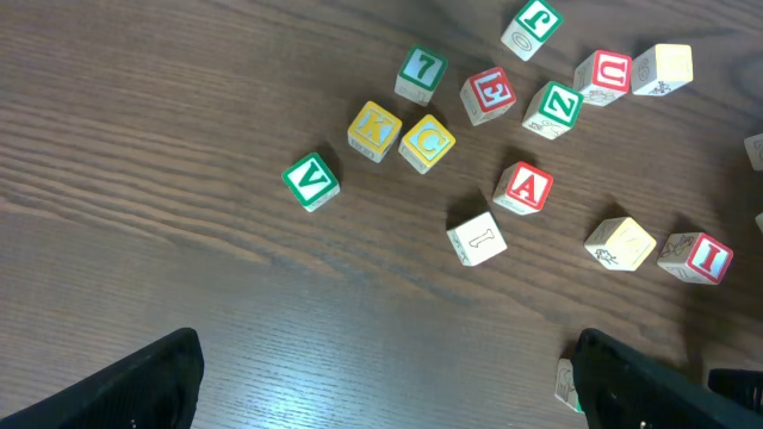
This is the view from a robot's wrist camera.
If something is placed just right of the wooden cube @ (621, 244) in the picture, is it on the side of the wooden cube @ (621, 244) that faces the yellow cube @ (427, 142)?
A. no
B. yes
A
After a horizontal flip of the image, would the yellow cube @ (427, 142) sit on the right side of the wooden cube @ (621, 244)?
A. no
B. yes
B
